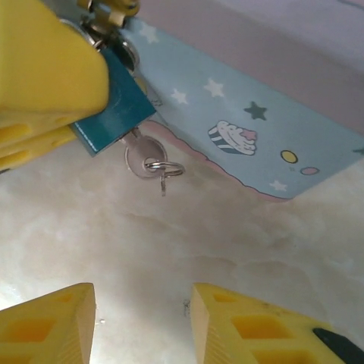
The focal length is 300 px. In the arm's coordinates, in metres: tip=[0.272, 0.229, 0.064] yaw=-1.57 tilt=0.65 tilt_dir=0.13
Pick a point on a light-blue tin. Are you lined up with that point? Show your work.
Light-blue tin: at (254, 114)
Spot straight below the gripper: (152, 278)
Offset right in the image ~ 0.033 m
Offset up in the image ~ 0.053 m
Image right, in the arm's axes = (cos(yaw), sin(yaw)) = (cos(-1.57), sin(-1.57)) = (0.001, -1.000)
Image up, in the arm's axes = (-sin(yaw), cos(yaw)) = (1.000, 0.001)
Move = offset right * image right + offset up * image up = 0.033 * (0.001, -1.000) + 0.053 * (1.000, 0.001) = (0.053, -0.033) m
New position = tip + move = (0.272, 0.229) + (0.053, -0.033) = (0.325, 0.196) m
Distance to move = sqrt(0.053**2 + (-0.033)**2) = 0.062 m
Lined up (within 0.02 m)? 0.062 >= 0.02, so no
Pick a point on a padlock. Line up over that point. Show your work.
Padlock: at (114, 106)
Spot straight below the gripper: (152, 278)
Offset right in the image ~ -0.006 m
Offset up in the image ~ 0.056 m
Image right, in the arm's axes = (cos(yaw), sin(yaw)) = (cos(-1.57), sin(-1.57)) = (0.001, -1.000)
Image up, in the arm's axes = (-sin(yaw), cos(yaw)) = (1.000, 0.001)
Move = offset right * image right + offset up * image up = -0.006 * (0.001, -1.000) + 0.056 * (1.000, 0.001) = (0.056, 0.006) m
New position = tip + move = (0.272, 0.229) + (0.056, 0.006) = (0.328, 0.235) m
Distance to move = sqrt(0.056**2 + 0.006**2) = 0.056 m
Lined up already (within 0.02 m)? 0.056 >= 0.02, so no
